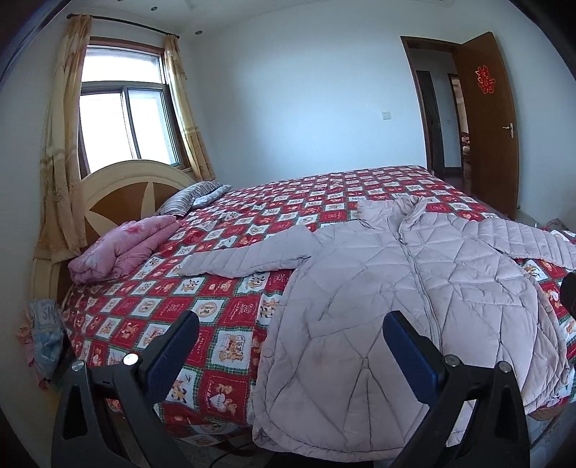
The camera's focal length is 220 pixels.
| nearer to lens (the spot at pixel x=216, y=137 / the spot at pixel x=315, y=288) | the spot at pixel x=315, y=288 |
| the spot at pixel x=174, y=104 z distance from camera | 161.8 centimetres |
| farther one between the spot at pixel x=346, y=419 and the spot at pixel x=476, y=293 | the spot at pixel x=476, y=293 |
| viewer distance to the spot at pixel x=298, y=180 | 156.0 centimetres |
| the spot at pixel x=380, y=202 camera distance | 62.4 centimetres |
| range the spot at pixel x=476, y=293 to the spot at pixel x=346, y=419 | 27.8 centimetres |
